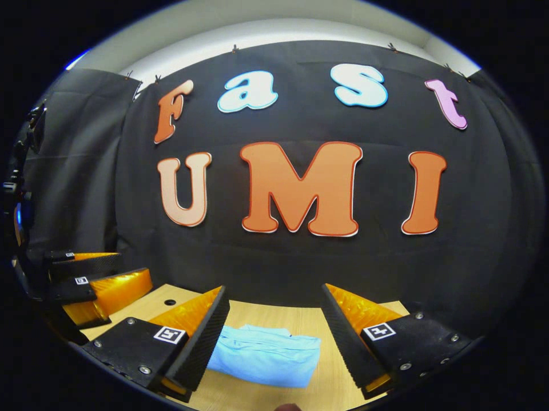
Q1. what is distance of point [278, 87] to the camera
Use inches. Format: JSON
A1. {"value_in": 20.3}

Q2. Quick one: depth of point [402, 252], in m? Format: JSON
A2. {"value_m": 0.466}

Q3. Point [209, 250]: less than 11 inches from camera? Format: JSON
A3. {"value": false}

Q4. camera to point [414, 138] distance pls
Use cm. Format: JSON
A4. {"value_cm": 42.0}

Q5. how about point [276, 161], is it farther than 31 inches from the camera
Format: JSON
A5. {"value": false}

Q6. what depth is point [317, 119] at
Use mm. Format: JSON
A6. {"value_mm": 492}

